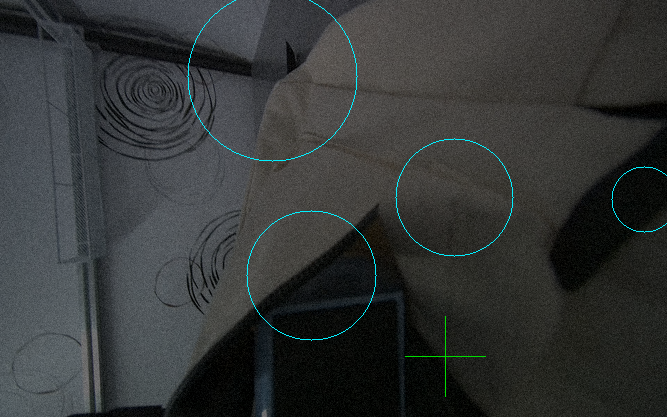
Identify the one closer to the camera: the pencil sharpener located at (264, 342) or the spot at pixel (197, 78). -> The pencil sharpener located at (264, 342).
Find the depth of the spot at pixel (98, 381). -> 53.8 centimeters.
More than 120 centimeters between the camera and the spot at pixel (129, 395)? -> Nope.
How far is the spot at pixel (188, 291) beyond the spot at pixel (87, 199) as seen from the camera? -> 12.3 centimeters.
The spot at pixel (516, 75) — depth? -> 7.0 centimeters.
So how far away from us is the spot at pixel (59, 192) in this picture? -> 52.6 centimeters.
